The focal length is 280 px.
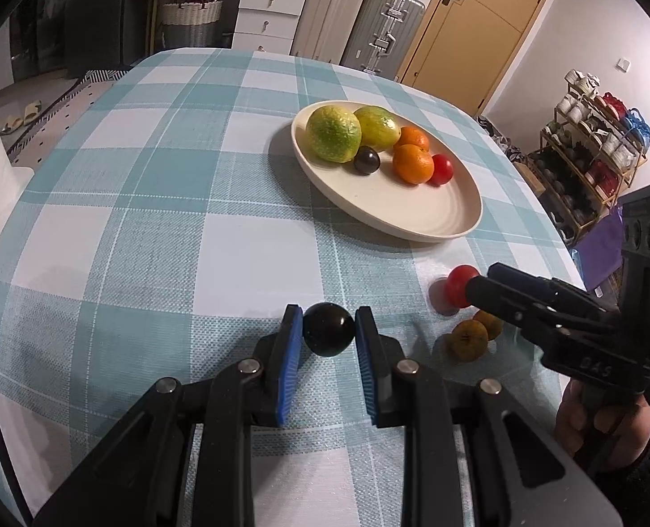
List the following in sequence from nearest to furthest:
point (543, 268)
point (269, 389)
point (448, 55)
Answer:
point (269, 389) < point (543, 268) < point (448, 55)

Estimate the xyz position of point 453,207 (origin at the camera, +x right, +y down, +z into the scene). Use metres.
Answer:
(0.130, -0.056, 0.254)

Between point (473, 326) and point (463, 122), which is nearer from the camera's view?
point (473, 326)

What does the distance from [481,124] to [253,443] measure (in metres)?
2.471

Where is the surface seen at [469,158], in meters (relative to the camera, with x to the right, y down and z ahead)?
(0.222, -0.158, 0.357)

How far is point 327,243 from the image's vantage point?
190 mm

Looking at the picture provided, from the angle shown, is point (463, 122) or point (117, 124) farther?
point (463, 122)

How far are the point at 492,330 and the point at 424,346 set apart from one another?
0.175 feet

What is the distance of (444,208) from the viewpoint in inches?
9.83

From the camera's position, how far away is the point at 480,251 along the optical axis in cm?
23.7

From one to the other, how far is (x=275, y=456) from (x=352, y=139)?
223 mm

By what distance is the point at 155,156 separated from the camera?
0.619 ft

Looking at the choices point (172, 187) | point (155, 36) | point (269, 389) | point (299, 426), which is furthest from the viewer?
point (155, 36)

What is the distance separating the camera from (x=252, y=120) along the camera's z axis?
24.9 centimetres

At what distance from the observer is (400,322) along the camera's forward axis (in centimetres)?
17.2

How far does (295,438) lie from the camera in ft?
0.384

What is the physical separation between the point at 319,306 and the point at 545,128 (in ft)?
6.245

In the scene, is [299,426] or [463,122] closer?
[299,426]

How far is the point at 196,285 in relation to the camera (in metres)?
0.146

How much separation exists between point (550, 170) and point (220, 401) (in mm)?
1937

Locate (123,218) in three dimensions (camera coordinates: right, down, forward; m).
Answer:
(-0.139, -0.028, 0.151)

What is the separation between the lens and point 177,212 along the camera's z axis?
167 mm

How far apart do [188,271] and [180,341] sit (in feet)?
0.140
